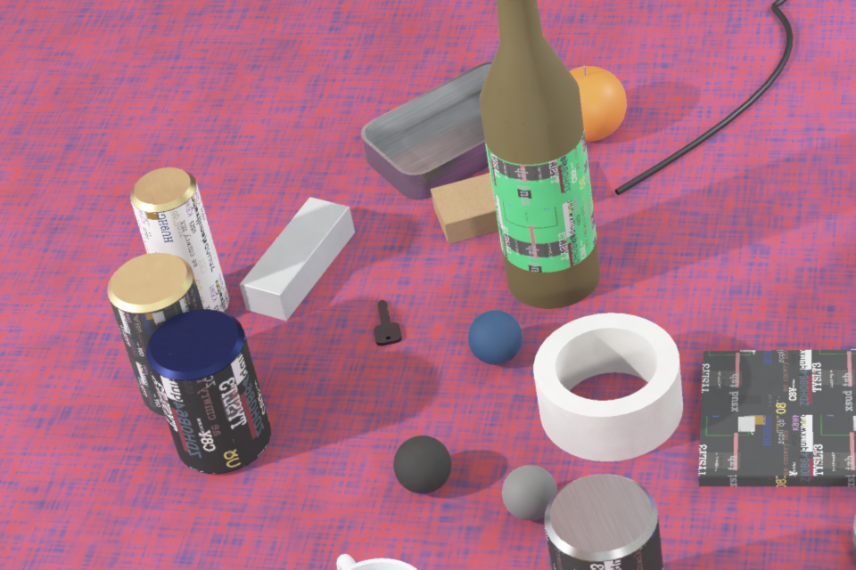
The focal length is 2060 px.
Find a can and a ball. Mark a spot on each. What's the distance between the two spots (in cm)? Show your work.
Can: at (179, 228), depth: about 160.9 cm
Ball: at (528, 492), depth: about 145.7 cm
Offset in the image plane: about 32.7 cm
Depth offset = 160.9 - 145.7 = 15.2 cm
Distance = sqrt(offset in the image plane^2 + depth offset^2) = sqrt(32.7^2 + 15.2^2) = 36.1 cm
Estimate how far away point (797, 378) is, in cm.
153.5
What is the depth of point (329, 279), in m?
1.706
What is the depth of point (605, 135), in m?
1.772
